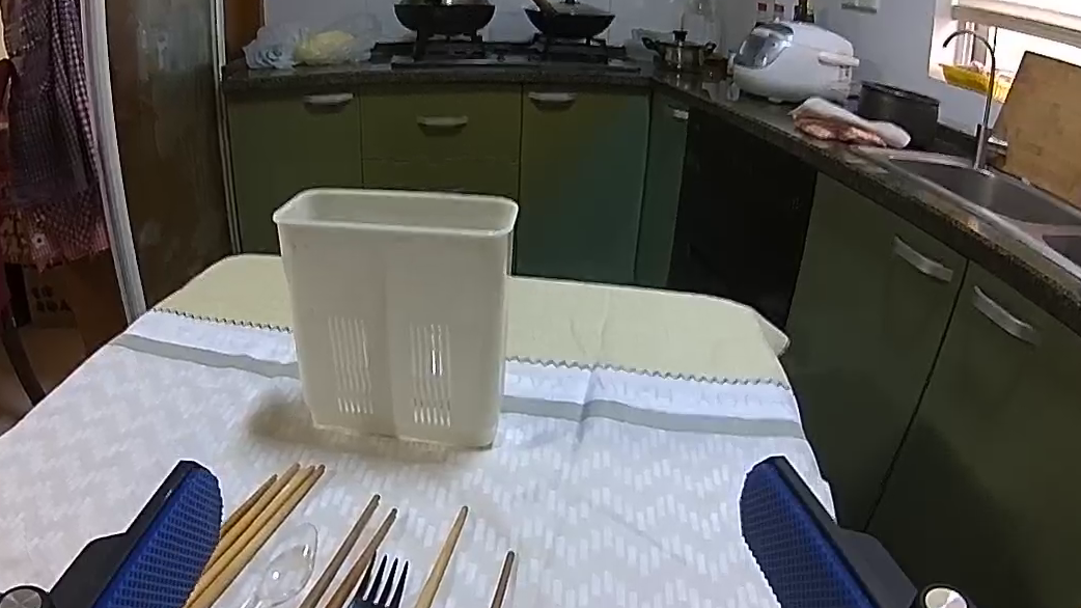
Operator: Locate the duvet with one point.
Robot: I don't see any duvet in this image.
